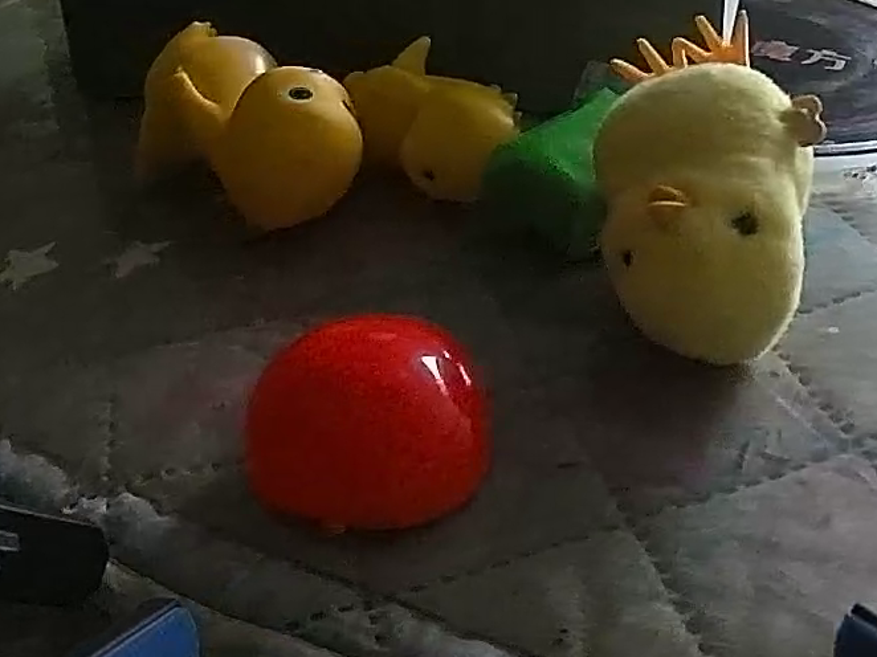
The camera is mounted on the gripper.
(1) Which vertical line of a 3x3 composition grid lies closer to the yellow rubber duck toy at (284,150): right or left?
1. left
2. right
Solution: 1
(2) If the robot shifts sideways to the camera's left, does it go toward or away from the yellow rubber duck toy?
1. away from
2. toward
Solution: 2
